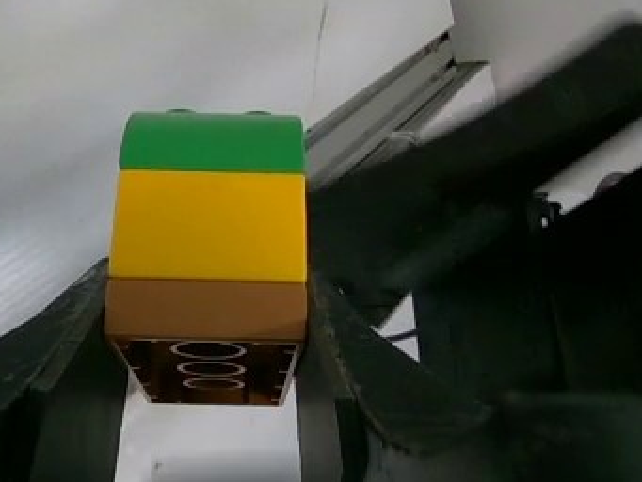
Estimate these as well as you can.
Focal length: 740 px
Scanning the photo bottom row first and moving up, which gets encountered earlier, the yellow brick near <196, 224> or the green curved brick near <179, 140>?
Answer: the yellow brick
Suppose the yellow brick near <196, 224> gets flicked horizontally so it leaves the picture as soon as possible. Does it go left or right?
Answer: left
